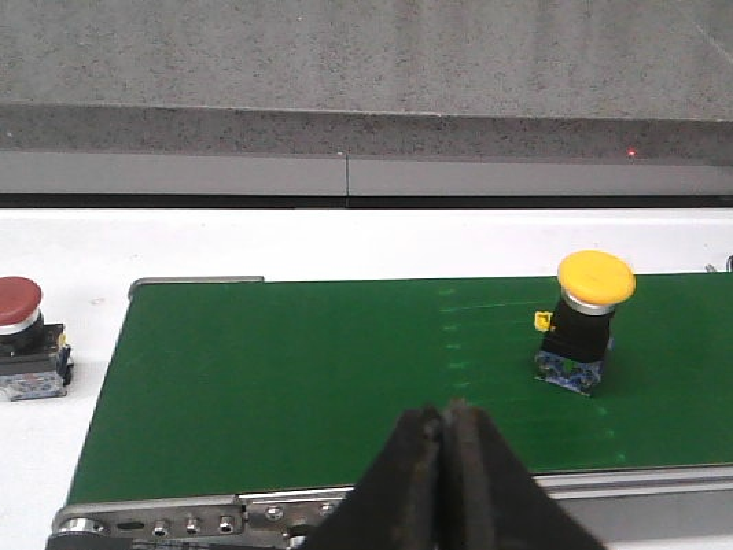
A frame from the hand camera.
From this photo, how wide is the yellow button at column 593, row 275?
About 3.9 cm
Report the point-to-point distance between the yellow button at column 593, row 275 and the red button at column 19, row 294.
About 32.2 cm
